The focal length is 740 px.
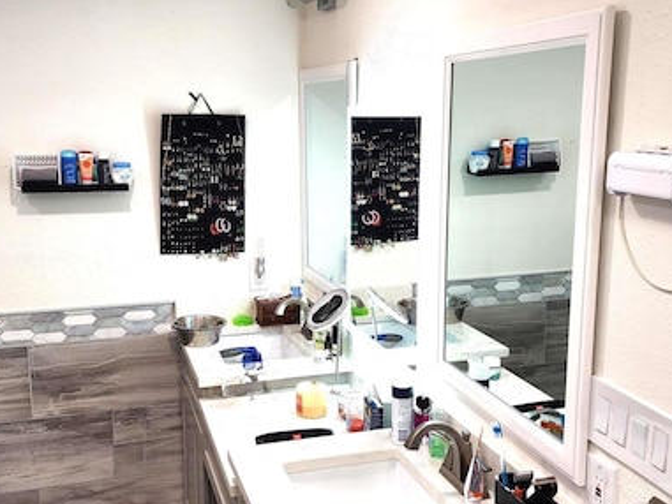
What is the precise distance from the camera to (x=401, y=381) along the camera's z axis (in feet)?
7.71

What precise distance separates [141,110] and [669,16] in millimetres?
2232

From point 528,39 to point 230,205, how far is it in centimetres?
181

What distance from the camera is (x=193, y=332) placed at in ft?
9.92

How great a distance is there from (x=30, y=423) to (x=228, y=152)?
143cm

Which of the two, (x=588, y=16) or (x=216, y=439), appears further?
(x=216, y=439)

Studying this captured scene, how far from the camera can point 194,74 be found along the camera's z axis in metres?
3.09

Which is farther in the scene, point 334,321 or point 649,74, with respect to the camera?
point 334,321

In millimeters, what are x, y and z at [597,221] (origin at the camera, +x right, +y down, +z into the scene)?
(508, -61, 1479)

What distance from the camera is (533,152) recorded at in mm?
1748

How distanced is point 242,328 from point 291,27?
133 centimetres

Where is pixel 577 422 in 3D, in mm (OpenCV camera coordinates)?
(495, 350, 1554)

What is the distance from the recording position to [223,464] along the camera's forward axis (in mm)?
2224

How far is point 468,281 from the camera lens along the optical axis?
202 centimetres

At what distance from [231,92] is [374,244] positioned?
1.07 metres

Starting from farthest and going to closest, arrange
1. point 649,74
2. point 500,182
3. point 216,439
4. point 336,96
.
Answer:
point 336,96 > point 216,439 > point 500,182 > point 649,74

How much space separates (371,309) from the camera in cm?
260

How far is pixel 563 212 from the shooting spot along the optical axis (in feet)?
5.32

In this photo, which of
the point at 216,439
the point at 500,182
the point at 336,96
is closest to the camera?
the point at 500,182

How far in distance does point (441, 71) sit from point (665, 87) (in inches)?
30.5

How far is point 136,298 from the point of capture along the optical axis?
3.15 metres

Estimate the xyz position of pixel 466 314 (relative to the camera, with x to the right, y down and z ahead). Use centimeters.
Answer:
(35, 17, 203)
